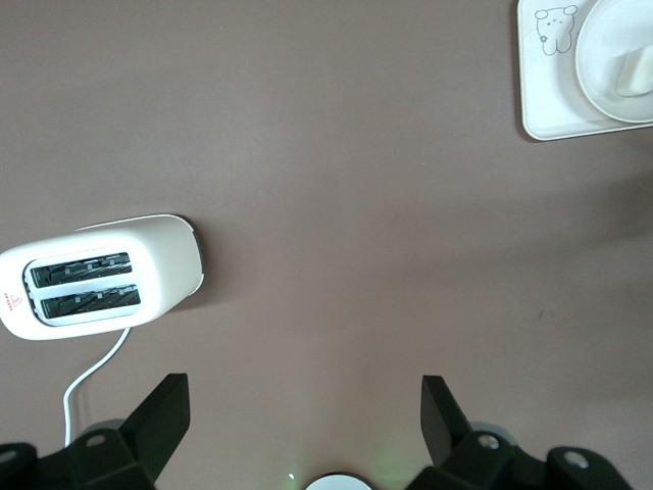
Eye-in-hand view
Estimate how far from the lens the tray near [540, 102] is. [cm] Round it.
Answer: 59
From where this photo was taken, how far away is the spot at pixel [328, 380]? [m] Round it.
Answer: 0.68
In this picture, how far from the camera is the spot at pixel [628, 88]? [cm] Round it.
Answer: 58
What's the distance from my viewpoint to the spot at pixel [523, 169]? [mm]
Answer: 610
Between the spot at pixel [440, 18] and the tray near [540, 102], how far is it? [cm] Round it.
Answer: 19
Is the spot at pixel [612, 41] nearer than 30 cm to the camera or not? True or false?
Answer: false
